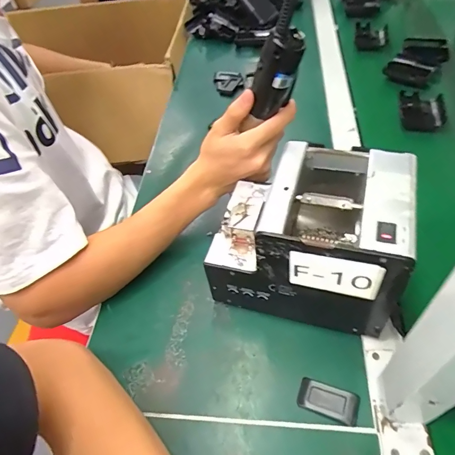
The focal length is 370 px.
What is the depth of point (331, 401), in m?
0.347
